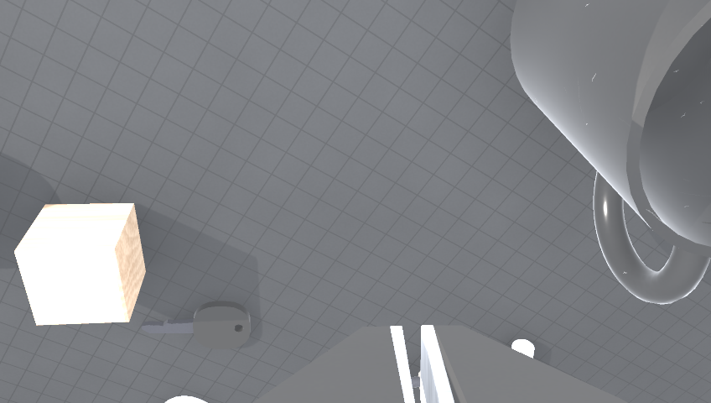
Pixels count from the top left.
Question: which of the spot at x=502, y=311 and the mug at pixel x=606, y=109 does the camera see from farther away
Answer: the spot at x=502, y=311

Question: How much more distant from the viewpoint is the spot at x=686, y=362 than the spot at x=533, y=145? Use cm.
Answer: 6.9 cm

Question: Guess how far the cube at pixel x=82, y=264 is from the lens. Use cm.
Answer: 20.1 cm

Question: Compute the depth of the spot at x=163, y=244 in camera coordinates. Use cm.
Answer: 23.7 cm

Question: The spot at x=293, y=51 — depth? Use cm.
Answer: 20.4 cm

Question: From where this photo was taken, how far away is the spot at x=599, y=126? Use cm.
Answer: 14.9 cm

